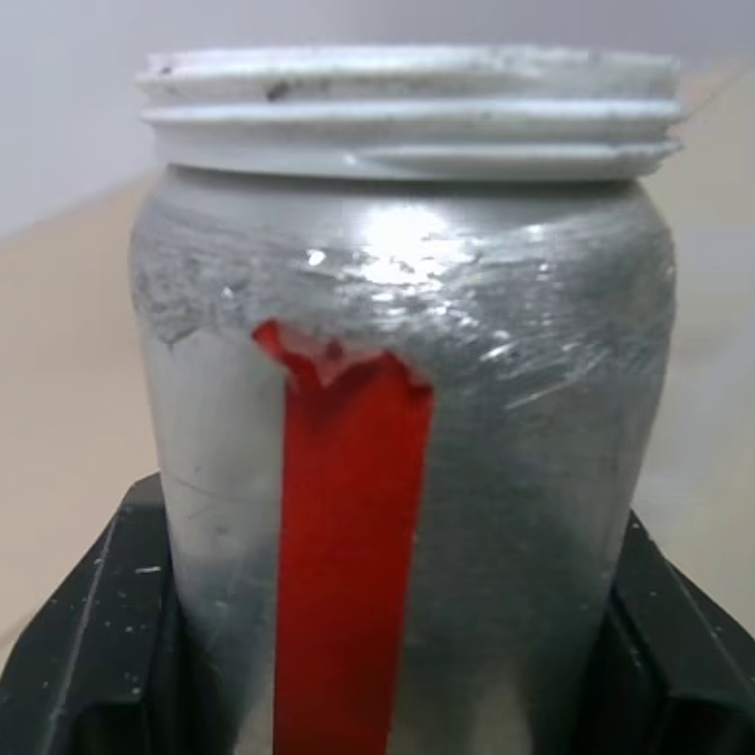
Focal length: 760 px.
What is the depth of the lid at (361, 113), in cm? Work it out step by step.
Actual size ≈ 4.0 cm
Opposite edges: (145, 113), (679, 113)
Size in pixels = 679 − 145 = 534 px
Distance = focal length × actual size / size in pixels = 760 × 4.0 / 534 = 5.7 cm
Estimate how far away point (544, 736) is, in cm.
6.7
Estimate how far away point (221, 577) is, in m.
0.062
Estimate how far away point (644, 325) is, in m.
0.058
